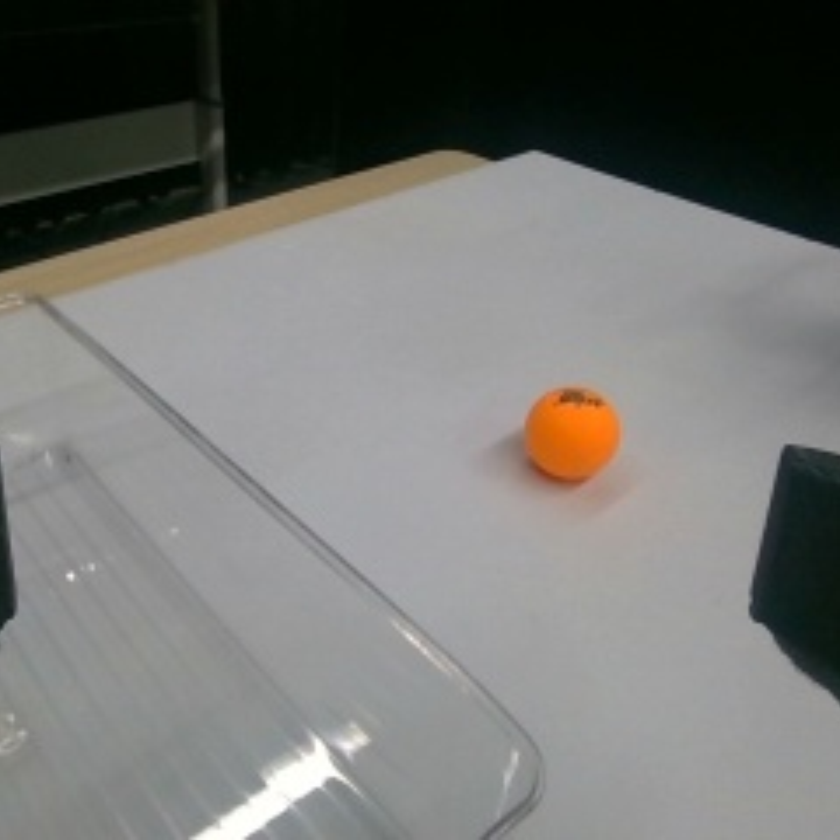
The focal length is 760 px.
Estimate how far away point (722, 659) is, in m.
0.270
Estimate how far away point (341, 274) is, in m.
0.499
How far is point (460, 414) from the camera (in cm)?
38.2
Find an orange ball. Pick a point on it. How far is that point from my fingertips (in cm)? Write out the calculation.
Where the fingertips would meet: pixel (379, 470), depth ≈ 11.4 cm
Orange ball: pixel (568, 421), depth ≈ 32.0 cm
Forward = object depth - fingertip depth = 32.0 - 11.4 = 20.6 cm
Right of the fingertips ≈ 9.7 cm
Down from the fingertips ≈ -0.7 cm
Straight-line distance = sqrt(forward^2 + right^2 + down^2) = sqrt(20.6^2 + 9.7^2 + (-0.7)^2) = 22.8 cm
